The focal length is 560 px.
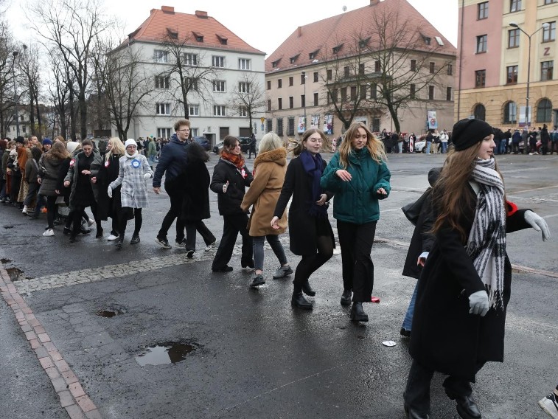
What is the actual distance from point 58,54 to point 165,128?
21.2 metres

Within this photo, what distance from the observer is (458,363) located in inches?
125

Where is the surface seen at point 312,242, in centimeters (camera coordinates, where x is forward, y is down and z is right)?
(557, 33, 33)

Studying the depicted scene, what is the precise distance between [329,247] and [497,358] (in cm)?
259

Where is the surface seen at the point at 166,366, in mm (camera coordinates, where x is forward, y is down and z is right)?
(4510, 1261, -902)

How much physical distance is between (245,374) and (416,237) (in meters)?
1.69

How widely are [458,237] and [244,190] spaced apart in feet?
14.9

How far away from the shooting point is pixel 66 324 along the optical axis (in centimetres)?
554

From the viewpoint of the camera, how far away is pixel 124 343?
5.02 m

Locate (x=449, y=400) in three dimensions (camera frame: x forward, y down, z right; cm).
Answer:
(381, 130, 116)

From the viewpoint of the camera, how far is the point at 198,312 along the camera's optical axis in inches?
230

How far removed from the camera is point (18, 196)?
14346 mm

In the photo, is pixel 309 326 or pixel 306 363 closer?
pixel 306 363

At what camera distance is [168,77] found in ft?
201

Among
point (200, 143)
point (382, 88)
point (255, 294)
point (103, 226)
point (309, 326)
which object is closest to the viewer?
point (309, 326)

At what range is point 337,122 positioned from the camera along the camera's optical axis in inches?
2980

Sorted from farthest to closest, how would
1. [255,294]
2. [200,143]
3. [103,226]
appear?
[103,226] → [200,143] → [255,294]

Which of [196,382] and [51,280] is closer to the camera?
[196,382]

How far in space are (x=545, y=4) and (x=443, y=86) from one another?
1300 cm

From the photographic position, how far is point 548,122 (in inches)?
1953

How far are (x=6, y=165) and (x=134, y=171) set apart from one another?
7.97 metres

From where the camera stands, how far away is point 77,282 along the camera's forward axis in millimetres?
7171

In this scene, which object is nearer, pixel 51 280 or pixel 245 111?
pixel 51 280
